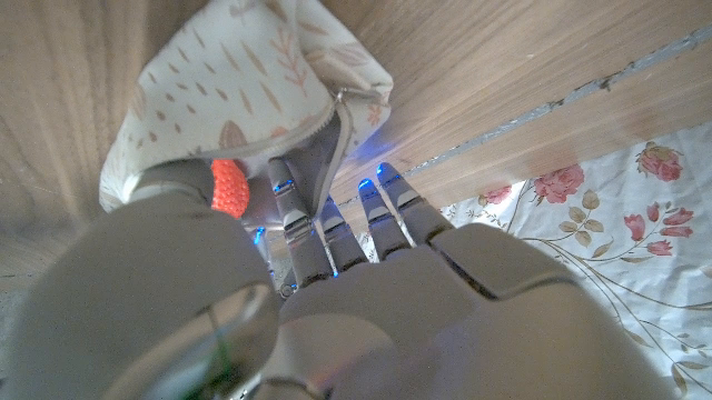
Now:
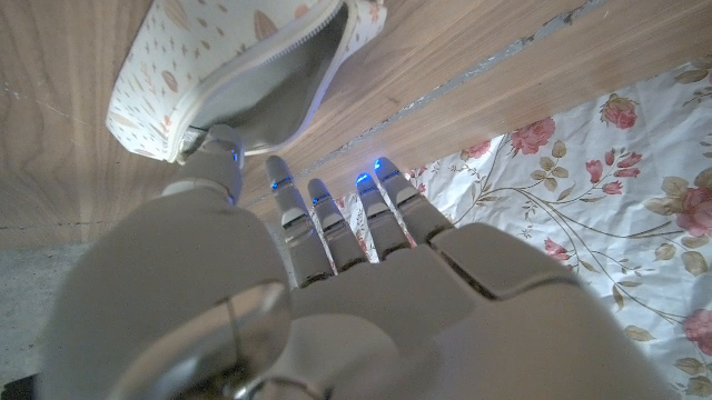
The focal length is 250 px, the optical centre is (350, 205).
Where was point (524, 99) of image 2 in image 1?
[549, 151]
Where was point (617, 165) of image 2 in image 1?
[664, 221]
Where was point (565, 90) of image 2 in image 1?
[596, 142]
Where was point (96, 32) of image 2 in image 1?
[72, 128]
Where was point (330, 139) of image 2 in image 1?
[338, 194]
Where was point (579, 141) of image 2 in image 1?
[613, 192]
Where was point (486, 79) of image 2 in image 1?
[508, 138]
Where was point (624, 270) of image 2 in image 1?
[685, 348]
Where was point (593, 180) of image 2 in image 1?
[635, 237]
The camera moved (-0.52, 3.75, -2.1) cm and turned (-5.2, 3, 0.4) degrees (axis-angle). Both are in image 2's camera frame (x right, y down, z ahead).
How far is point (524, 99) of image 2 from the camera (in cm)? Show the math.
In image 1: (549, 151)
Lens distortion: small, but non-square pixels can throw off triangulation
Depth by eye ≈ 30.9 cm
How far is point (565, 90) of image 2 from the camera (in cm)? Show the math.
In image 1: (596, 142)
Lens distortion: small, but non-square pixels can throw off triangulation
Depth by eye ≈ 31.1 cm
